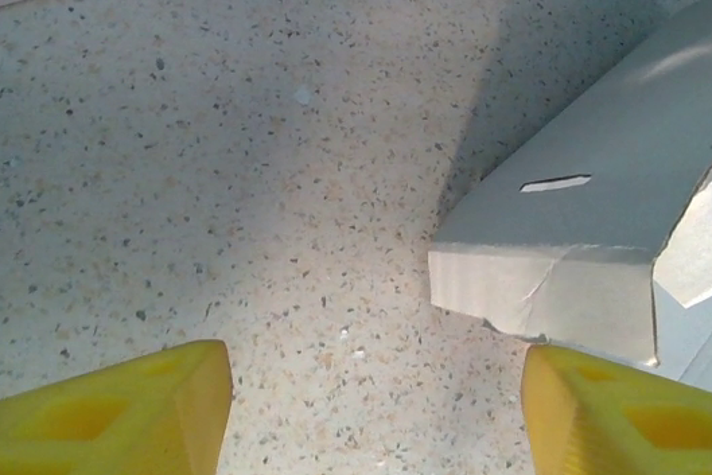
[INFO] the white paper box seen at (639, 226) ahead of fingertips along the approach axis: 5.1 centimeters
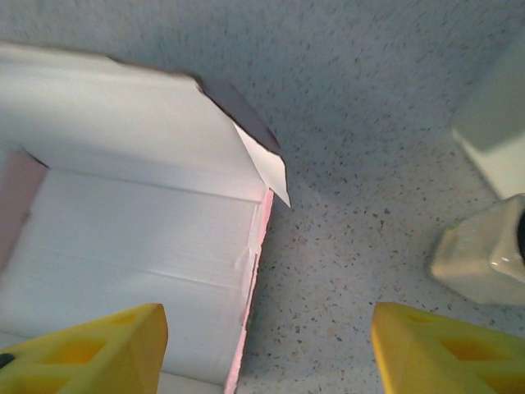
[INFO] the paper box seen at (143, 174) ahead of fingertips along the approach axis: 16.3 centimeters
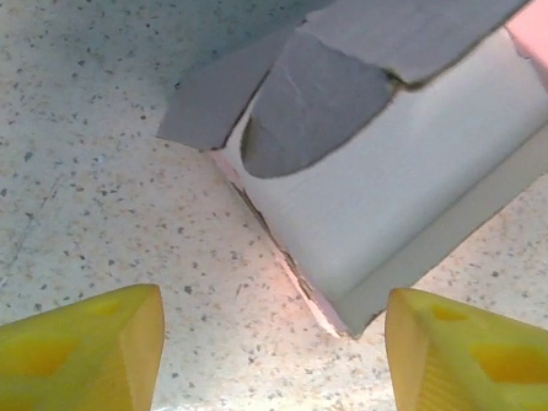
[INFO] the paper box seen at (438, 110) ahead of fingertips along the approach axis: 18.7 centimeters
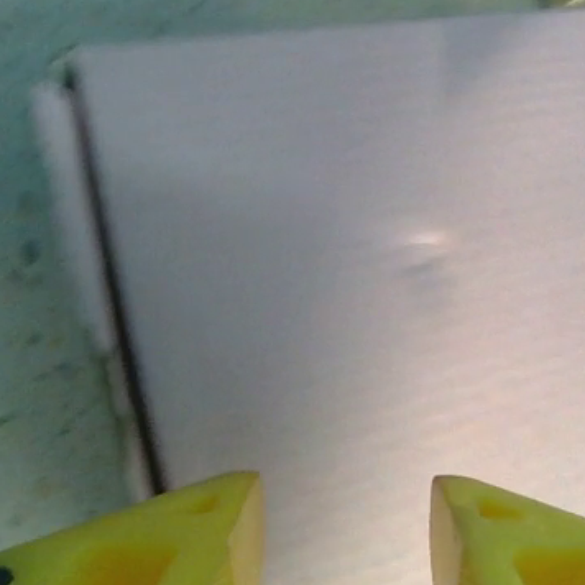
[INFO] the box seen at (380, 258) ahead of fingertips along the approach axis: 5.0 centimeters
